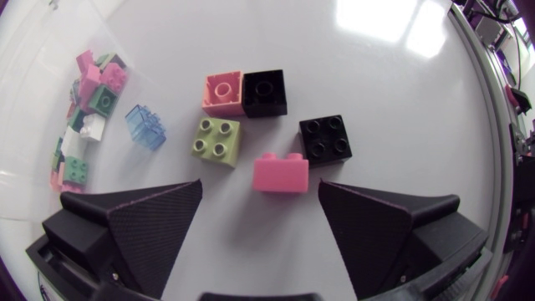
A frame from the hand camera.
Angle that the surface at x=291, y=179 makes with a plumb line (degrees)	89
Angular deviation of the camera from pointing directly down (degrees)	16
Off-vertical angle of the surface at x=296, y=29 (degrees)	90
